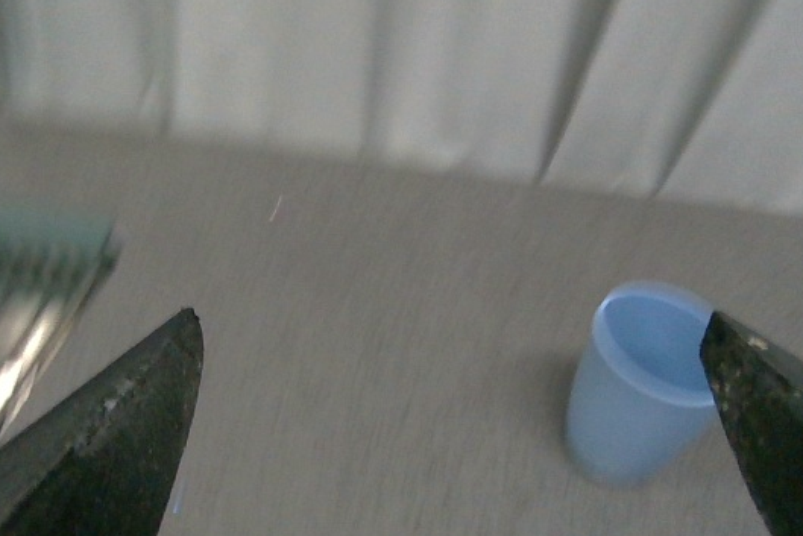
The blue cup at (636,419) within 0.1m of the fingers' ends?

no

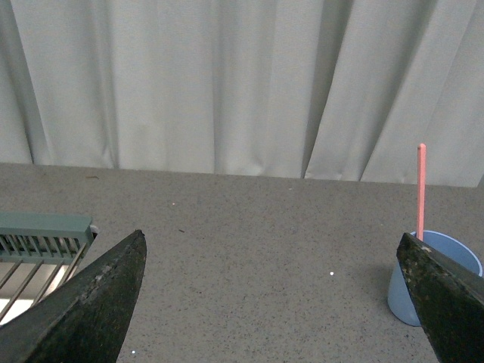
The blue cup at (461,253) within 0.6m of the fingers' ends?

yes

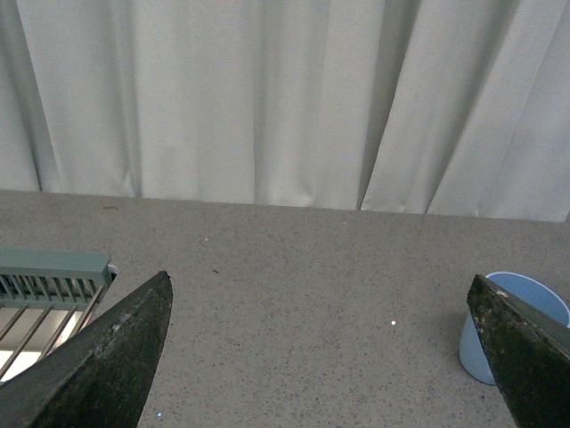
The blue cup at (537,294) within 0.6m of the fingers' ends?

yes

